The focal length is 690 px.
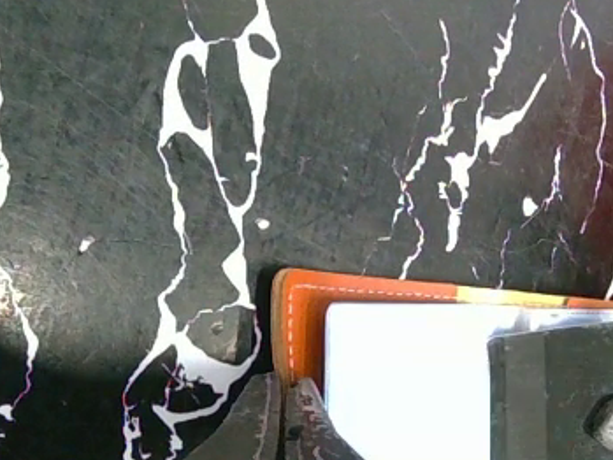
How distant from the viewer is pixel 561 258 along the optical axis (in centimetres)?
21.4

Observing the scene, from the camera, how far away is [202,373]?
141 millimetres

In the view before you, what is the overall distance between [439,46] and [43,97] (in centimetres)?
10.3

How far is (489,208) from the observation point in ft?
0.635

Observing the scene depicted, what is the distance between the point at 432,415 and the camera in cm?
17.2

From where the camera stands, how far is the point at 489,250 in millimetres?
194

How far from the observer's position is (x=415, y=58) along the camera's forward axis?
17.7 centimetres

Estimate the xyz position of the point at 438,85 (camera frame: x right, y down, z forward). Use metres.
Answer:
(0.034, -0.037, 0.182)

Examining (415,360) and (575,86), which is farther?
(575,86)

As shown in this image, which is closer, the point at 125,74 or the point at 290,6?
the point at 125,74

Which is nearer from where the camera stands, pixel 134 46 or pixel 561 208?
pixel 134 46

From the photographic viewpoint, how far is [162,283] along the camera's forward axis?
13.6 cm

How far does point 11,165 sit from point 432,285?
0.347 ft

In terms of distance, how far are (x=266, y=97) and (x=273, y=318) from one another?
0.048 metres

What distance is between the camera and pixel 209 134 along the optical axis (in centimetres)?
14.3

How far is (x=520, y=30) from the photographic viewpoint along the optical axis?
201 mm

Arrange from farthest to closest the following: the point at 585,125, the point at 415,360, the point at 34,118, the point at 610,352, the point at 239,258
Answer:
the point at 585,125, the point at 610,352, the point at 415,360, the point at 239,258, the point at 34,118

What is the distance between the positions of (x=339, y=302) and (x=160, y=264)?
4.4 centimetres

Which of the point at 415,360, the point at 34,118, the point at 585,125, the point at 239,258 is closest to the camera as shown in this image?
the point at 34,118

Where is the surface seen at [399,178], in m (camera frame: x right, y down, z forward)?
(0.023, -0.013, 0.174)

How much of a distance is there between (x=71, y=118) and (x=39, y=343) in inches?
1.63

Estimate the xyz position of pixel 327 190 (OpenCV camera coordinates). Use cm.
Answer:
(0.5, -0.9, 16.1)
